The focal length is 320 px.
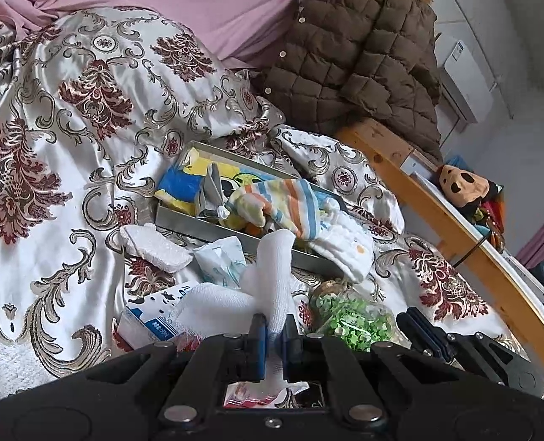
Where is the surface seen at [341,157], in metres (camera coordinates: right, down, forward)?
(0.181, -0.167, 0.802)

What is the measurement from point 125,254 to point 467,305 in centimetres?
57.2

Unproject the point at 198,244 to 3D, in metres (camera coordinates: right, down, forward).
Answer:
(-0.103, 0.033, 0.435)

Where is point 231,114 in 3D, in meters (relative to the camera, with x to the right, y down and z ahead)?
(-0.094, -0.249, 0.711)

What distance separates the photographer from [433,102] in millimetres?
1052

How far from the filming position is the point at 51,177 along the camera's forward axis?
33.5cm

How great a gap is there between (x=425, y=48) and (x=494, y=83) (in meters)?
1.818

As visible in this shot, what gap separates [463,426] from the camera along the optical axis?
4.6 cm

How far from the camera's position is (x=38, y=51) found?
0.431 metres

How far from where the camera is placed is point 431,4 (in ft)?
4.122

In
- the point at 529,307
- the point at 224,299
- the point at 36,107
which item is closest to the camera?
the point at 224,299

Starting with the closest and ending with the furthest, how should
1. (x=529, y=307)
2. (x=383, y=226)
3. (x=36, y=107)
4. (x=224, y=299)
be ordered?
(x=224, y=299) < (x=36, y=107) < (x=529, y=307) < (x=383, y=226)

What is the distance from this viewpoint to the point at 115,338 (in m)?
0.247

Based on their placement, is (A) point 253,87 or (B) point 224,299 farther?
(A) point 253,87

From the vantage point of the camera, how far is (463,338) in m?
0.215

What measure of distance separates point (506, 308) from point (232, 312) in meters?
0.635

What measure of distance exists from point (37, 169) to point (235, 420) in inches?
16.10

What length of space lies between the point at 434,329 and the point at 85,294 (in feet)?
1.005

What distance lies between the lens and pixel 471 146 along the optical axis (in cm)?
229.9

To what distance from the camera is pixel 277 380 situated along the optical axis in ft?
0.437

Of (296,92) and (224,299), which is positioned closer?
(224,299)

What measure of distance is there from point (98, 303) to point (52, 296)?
45mm

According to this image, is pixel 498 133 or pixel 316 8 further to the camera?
pixel 498 133
